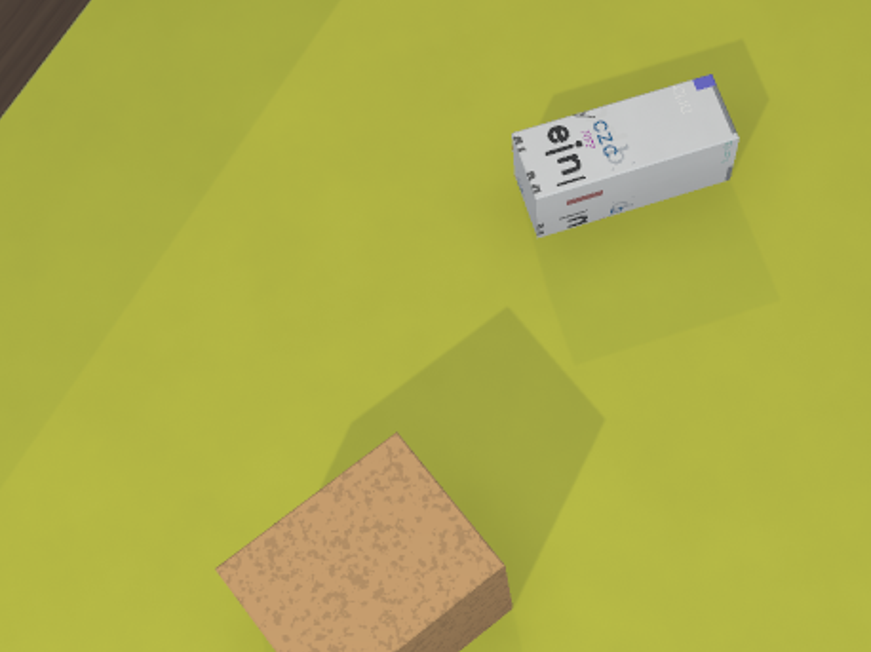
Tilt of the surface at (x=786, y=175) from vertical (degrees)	90
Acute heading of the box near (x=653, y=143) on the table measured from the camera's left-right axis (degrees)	17
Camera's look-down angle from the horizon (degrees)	68
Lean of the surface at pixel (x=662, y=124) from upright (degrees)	90
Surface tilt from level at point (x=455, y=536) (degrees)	0
